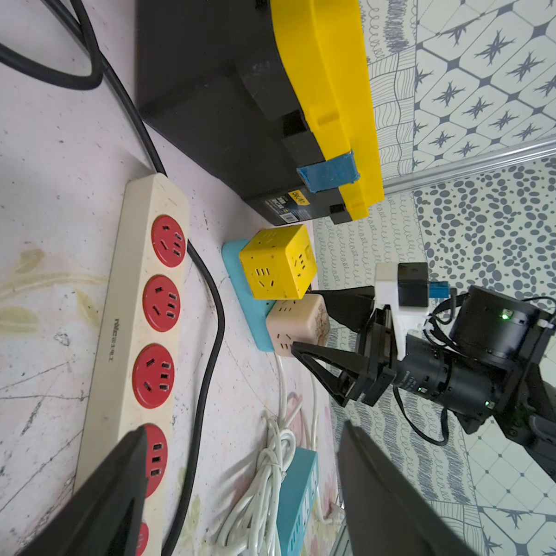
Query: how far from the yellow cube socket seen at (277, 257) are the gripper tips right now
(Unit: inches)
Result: 9 inches
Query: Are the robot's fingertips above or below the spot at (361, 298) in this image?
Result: below
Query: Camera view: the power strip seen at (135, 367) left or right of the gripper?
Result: left
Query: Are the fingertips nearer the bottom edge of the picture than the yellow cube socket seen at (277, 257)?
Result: yes
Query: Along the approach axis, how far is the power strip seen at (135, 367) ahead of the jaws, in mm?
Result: 80 millimeters
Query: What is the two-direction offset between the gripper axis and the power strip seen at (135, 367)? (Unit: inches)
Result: left: 3 inches, down: 2 inches
